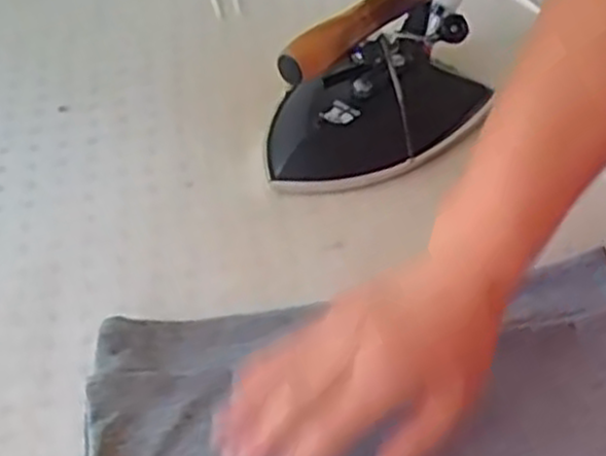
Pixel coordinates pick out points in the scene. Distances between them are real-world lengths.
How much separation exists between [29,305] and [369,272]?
9.56 inches

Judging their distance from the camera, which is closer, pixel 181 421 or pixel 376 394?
pixel 376 394

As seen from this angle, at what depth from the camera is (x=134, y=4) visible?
0.747m

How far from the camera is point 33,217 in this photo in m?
0.612

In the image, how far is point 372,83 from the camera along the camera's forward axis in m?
0.647

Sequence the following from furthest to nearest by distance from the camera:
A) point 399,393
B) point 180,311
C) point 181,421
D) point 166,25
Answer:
1. point 166,25
2. point 180,311
3. point 181,421
4. point 399,393

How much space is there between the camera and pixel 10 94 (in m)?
0.686

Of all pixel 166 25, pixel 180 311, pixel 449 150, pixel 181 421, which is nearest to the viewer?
pixel 181 421

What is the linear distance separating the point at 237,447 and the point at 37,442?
0.136 metres

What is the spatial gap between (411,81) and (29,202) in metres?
0.322

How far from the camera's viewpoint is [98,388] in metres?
0.502

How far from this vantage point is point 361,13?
23.40 inches

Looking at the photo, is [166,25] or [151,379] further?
[166,25]

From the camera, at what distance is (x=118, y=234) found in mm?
598

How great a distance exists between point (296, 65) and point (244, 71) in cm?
17.0

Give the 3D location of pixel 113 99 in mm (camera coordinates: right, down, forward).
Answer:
(-164, -111, 695)

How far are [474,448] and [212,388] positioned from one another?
6.43 inches

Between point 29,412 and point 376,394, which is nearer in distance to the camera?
point 376,394

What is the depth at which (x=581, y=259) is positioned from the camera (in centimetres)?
55.0

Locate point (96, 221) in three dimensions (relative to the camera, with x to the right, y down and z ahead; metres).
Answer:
(-0.156, -0.005, 0.607)

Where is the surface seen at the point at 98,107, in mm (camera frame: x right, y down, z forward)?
(-176, -103, 689)

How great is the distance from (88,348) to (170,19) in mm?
344

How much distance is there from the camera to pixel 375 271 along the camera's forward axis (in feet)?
1.922
